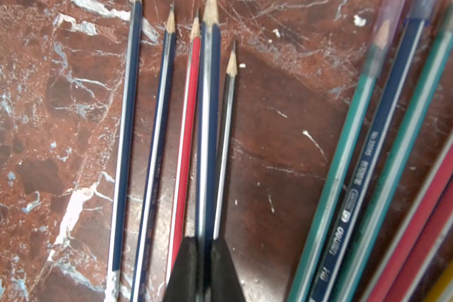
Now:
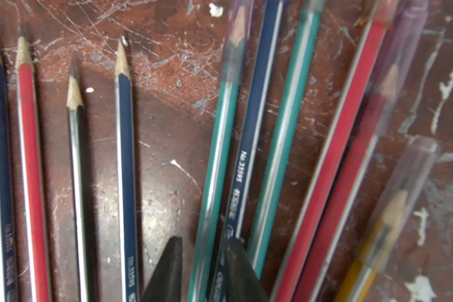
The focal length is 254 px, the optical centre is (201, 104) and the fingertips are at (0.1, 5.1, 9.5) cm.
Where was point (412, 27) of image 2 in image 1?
out of view
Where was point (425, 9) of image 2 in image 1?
out of view
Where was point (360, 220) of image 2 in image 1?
out of view
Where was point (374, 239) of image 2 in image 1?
out of view
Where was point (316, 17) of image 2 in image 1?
out of view
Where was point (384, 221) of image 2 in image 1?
out of view
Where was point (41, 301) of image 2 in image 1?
[176, 223]
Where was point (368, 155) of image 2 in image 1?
out of view
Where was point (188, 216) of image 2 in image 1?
[312, 178]
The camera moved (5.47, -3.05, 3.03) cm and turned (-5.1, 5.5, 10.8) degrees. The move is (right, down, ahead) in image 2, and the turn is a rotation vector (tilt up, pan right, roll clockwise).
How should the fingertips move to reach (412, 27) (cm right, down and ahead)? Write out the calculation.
Match in image 1: out of view, so can't triangulate
Estimated depth ≈ 8.9 cm
Right of the camera ≈ 7.4 cm
Down from the camera ≈ -2.5 cm
From the fingertips = (right, down, depth) - fingertips = (7.4, -2.5, 8.9) - (0.1, 5.1, 9.5) = (7.3, -7.6, -0.6) cm
Between the fingers? no
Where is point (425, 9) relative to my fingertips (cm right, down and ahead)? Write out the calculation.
Match in image 1: out of view, so can't triangulate
Estimated depth ≈ 8.7 cm
Right of the camera ≈ 7.7 cm
Down from the camera ≈ -3.0 cm
From the fingertips = (right, down, depth) - fingertips = (7.7, -3.0, 8.7) - (0.1, 5.1, 9.5) = (7.6, -8.1, -0.8) cm
Between the fingers? no
